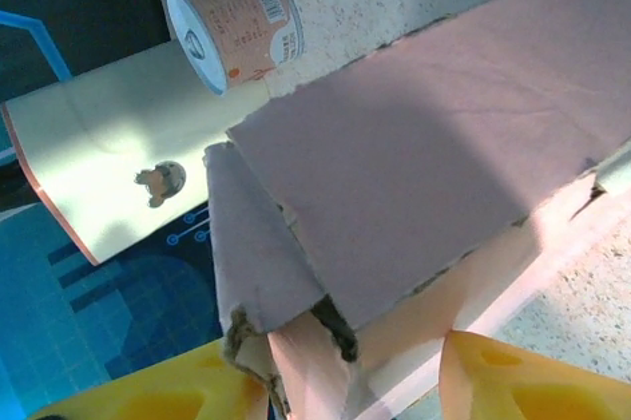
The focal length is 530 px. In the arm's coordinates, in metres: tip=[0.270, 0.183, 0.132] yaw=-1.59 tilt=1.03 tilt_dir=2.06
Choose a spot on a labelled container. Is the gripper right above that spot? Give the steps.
Labelled container: pixel (235, 20)
Spot straight below the gripper: (357, 360)
Error right in the picture ≈ -0.242 m
Error up in the picture ≈ -0.100 m (measured in the arm's xy plane; from this camera angle, the point appears above the landing spot)
Picture right, in the arm's axes = (cos(yaw), sin(yaw)) = (cos(-1.59), sin(-1.59)) = (-0.019, -1.000)
Picture up, in the arm's axes = (-sin(yaw), cos(yaw)) = (1.000, -0.019)
Move = error right × picture right + error up × picture up = -0.242 × (-0.019, -1.000) + (-0.100) × (1.000, -0.019) = (-0.095, 0.244) m
Goal = tip + move = (0.270, 0.183) + (-0.095, 0.244) = (0.175, 0.427) m
Length of the move = √((-0.095)² + 0.244²) = 0.262 m
Lined up (within 0.02 m)? 0.262 ≥ 0.02, so no
